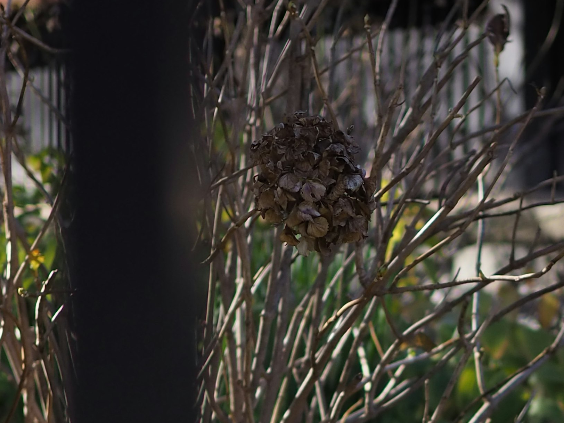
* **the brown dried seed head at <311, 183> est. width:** 0.4 ft
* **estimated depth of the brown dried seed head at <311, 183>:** 6.8 ft
